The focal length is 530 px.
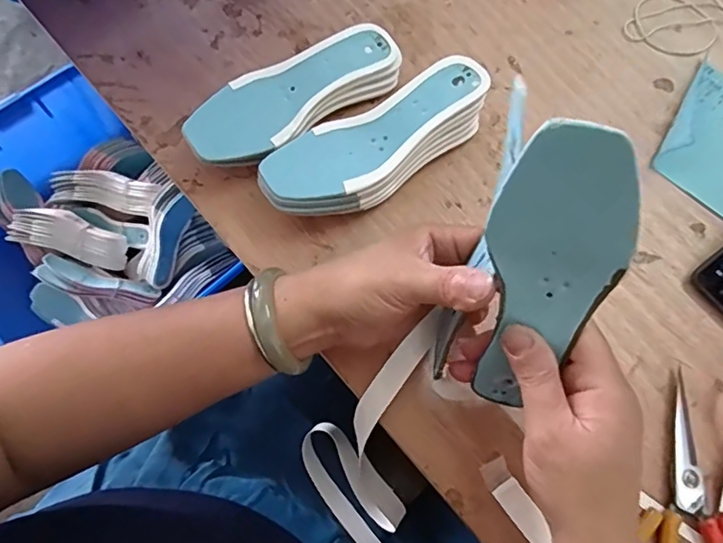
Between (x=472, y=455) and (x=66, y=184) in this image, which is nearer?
(x=472, y=455)

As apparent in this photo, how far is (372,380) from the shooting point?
36.7 centimetres

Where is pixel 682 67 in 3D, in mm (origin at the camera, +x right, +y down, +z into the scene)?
(293, -186, 469)

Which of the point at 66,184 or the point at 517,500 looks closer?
the point at 517,500

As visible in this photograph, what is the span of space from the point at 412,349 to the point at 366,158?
0.145m

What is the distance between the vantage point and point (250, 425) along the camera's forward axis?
479mm

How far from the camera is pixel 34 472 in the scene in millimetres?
332

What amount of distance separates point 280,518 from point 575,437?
0.259 metres

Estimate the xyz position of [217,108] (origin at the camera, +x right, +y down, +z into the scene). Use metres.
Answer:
(-0.109, -0.124, 0.404)

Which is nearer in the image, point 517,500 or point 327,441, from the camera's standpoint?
point 517,500

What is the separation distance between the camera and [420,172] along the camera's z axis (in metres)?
0.425

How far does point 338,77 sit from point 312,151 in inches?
3.05

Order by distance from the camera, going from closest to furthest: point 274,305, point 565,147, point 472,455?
point 565,147 → point 274,305 → point 472,455

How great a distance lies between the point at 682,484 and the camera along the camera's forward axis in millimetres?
339

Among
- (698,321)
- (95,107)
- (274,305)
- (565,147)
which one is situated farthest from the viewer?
(95,107)

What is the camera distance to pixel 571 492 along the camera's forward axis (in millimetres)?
252

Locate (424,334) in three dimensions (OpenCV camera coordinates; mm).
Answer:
(43, 43, 360)

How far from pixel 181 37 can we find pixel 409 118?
0.754 ft

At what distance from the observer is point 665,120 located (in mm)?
450

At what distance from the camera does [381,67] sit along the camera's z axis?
0.435 m

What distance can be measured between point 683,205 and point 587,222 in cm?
26.9

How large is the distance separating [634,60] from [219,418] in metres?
0.501

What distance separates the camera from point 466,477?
1.144ft
